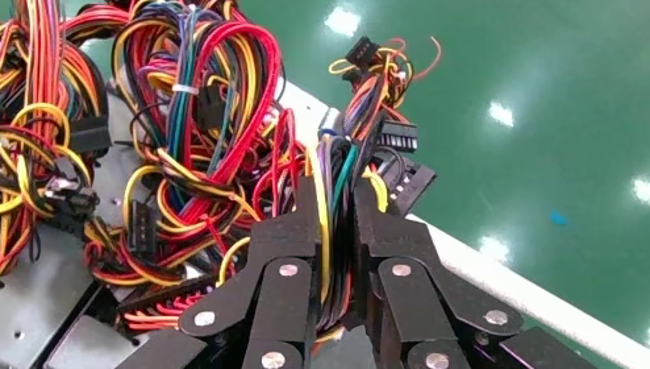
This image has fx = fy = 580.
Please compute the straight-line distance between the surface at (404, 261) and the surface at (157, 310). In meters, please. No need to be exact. 0.18 m
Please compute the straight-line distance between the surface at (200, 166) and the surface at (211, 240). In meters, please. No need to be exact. 0.04 m
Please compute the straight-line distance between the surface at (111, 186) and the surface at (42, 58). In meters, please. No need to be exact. 0.07 m
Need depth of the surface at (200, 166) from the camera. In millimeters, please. 265 mm
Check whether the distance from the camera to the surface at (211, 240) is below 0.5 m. yes
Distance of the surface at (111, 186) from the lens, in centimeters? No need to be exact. 28 cm
